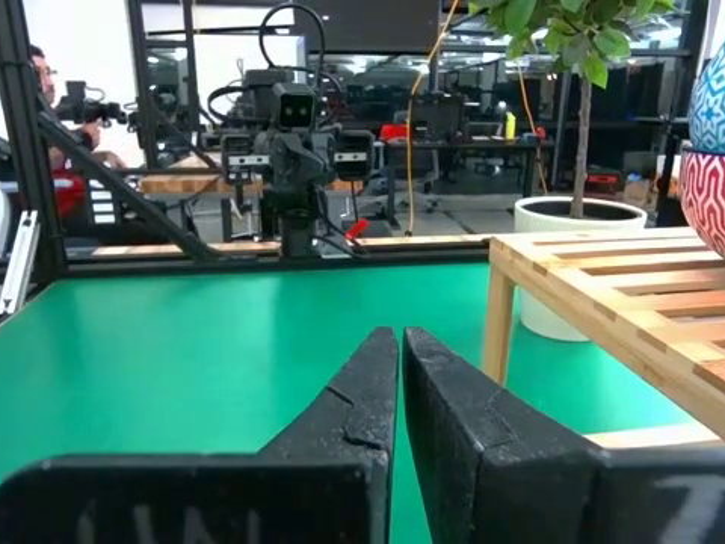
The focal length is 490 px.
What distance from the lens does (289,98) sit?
1.882 feet

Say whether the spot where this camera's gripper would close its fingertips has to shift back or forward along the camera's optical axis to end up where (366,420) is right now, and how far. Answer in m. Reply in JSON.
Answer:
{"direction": "back", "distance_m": 0.044}

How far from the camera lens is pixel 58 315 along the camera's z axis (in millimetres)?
617

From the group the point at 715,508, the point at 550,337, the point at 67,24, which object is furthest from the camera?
the point at 67,24

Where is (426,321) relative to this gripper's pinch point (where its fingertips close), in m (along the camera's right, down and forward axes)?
(0.070, 0.042, 0.507)

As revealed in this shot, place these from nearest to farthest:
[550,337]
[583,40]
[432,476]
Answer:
[432,476], [583,40], [550,337]

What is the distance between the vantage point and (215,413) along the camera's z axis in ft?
1.382

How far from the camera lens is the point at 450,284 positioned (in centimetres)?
75.0

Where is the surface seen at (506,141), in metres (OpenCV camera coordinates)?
(1.331, -1.204, 4.534)

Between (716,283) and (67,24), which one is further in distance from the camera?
(67,24)

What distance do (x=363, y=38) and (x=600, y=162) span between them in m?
2.497

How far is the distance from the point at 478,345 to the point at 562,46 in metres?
0.316

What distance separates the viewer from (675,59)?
4173 millimetres

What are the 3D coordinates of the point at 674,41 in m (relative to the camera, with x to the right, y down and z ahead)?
(2.623, -1.936, 4.104)

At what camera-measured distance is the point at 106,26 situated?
360.6cm

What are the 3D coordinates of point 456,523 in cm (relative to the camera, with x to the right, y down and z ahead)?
(1.4, 3.6, 7.0)

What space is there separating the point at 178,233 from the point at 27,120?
243 mm

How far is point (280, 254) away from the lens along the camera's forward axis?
80.8 centimetres

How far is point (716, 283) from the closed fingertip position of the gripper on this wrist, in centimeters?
19.8

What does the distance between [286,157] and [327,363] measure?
23.6 centimetres

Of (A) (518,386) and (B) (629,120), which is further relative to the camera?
(B) (629,120)

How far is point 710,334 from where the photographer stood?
0.180m

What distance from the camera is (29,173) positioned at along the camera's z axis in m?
0.676

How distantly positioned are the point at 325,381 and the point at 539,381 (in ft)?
0.669

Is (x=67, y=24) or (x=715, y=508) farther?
(x=67, y=24)

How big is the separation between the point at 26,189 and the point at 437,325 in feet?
1.949

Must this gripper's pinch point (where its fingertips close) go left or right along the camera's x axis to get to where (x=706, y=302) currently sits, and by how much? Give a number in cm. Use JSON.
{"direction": "right", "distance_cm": 13.5}
